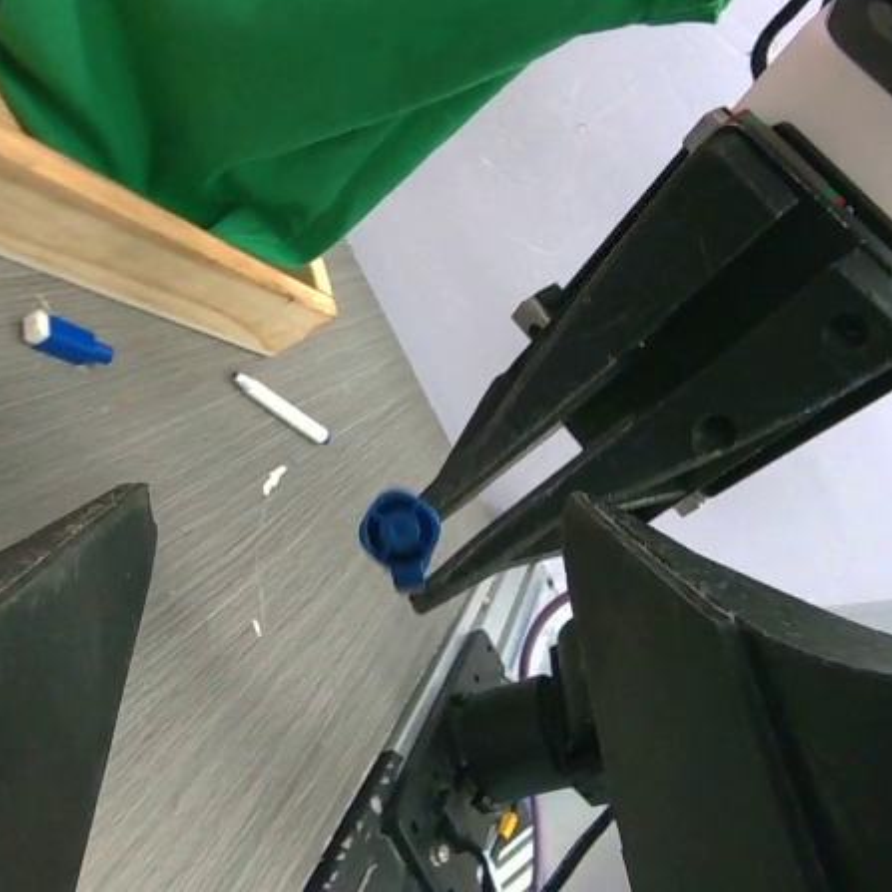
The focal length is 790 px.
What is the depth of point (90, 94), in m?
0.368
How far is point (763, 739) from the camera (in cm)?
7.3
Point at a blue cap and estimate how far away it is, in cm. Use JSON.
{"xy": [400, 527], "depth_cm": 12.0}
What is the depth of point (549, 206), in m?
0.654
